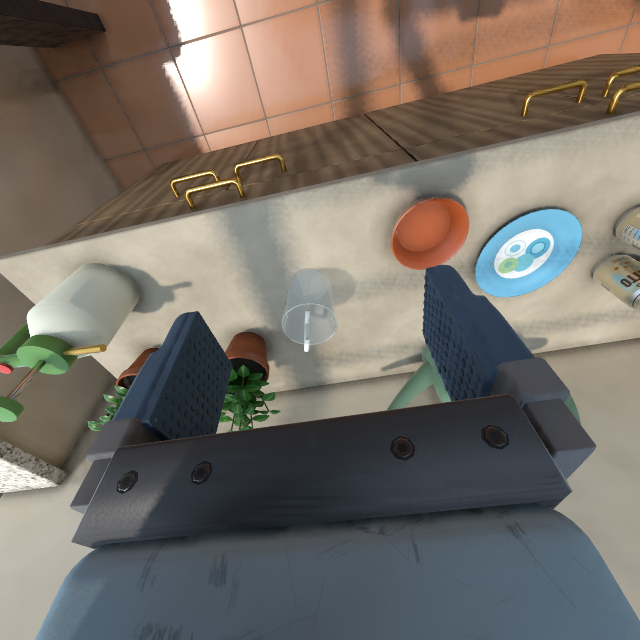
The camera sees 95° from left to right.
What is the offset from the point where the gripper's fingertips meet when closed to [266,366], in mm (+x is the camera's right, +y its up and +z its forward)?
(-116, -101, 505)

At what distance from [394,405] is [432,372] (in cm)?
12.7

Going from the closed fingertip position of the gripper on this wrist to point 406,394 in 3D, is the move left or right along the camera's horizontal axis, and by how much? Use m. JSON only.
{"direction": "right", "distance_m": 0.202}

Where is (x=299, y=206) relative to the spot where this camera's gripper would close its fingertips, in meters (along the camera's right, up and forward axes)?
(-0.034, 0.196, 0.367)

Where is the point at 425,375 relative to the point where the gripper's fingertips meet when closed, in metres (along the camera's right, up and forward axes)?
(0.254, -0.131, 0.562)

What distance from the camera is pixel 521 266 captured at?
588mm

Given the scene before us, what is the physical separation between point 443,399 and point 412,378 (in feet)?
0.267

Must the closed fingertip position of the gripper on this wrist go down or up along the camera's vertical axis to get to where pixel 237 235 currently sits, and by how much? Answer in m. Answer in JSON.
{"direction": "up", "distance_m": 0.156}

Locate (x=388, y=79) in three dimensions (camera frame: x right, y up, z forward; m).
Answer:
(0.246, 0.864, 1.042)

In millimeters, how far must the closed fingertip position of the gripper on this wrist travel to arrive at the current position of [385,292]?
519

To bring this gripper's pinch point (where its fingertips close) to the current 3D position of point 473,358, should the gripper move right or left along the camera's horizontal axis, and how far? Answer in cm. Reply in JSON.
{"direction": "right", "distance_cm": 4.5}

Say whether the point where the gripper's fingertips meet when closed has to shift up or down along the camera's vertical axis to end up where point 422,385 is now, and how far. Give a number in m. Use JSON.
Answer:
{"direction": "down", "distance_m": 0.153}

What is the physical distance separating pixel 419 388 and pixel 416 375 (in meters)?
0.033

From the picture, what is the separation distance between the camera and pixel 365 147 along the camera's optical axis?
69.3 centimetres

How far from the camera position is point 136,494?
6.2 cm

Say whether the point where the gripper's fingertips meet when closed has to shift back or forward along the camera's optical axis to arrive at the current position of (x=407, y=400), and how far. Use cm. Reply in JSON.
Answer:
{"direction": "forward", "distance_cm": 53.6}

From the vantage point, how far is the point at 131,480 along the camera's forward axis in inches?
2.55

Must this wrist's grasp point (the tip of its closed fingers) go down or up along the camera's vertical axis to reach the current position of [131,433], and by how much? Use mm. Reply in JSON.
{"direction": "down", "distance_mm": 31}

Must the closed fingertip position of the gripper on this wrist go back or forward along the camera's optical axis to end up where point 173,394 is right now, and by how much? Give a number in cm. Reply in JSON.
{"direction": "back", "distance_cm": 3.3}

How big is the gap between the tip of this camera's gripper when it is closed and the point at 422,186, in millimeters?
451
